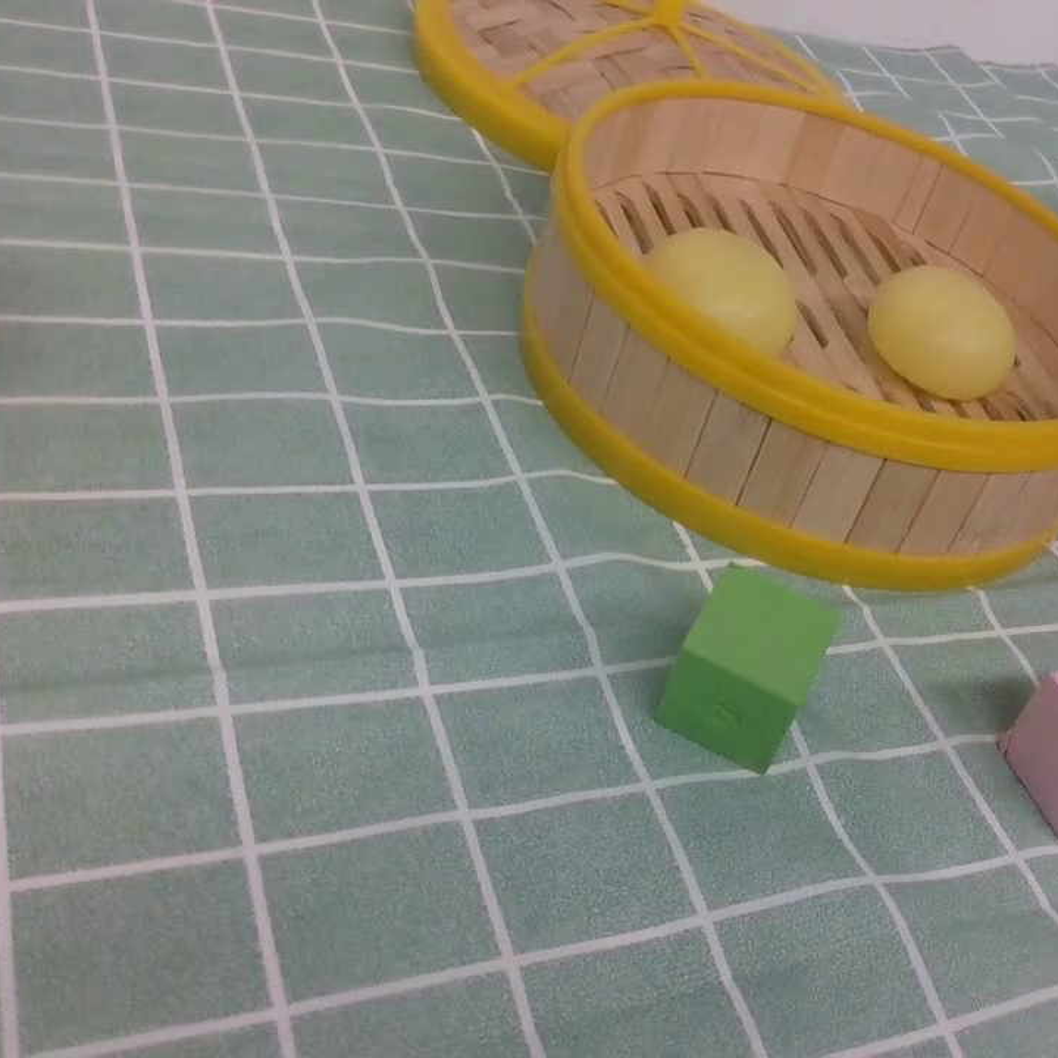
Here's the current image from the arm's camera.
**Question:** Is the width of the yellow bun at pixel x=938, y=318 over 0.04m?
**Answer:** Yes

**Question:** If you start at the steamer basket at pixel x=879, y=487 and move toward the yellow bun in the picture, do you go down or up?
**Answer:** Up

